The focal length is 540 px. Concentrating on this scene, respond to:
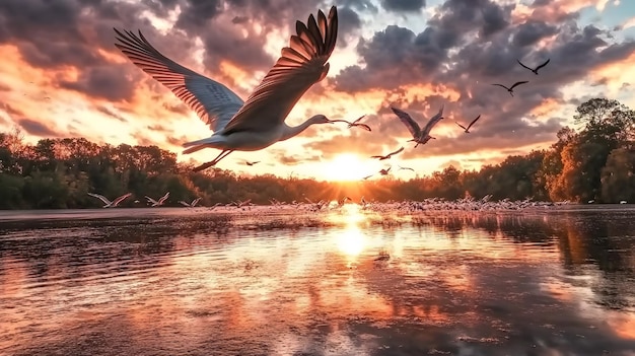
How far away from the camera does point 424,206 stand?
6238 centimetres

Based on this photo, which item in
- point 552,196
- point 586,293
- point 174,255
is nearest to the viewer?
point 586,293

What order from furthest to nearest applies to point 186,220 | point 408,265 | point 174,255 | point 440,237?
point 186,220, point 440,237, point 174,255, point 408,265

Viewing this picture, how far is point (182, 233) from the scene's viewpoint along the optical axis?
30.8 meters

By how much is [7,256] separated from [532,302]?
1817 cm

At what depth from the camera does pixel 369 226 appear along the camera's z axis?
114 ft

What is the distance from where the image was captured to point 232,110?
26.3 ft

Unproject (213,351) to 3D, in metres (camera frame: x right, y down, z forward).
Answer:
(-1.43, 2.39, 7.46)

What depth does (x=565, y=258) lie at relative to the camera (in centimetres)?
1595

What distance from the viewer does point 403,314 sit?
9.29 m

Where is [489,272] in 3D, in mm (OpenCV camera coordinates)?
(4348, 2386, 13672)

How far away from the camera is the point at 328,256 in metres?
18.1

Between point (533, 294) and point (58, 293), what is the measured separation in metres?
10.2

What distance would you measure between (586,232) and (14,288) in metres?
22.6

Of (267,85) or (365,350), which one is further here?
(365,350)

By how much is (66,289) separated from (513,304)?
981cm

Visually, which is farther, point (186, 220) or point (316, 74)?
point (186, 220)

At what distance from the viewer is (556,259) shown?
51.8 feet

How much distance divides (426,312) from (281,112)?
16.0 feet

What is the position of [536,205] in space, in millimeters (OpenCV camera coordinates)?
(25096, 3144, 62062)

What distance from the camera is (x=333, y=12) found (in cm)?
469

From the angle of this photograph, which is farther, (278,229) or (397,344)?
(278,229)

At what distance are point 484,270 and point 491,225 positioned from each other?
62.4 ft
